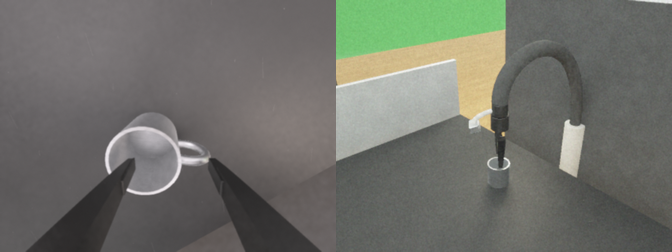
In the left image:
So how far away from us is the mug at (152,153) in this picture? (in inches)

8.1

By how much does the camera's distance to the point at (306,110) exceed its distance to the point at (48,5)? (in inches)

1.2

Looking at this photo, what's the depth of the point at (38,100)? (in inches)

7.5

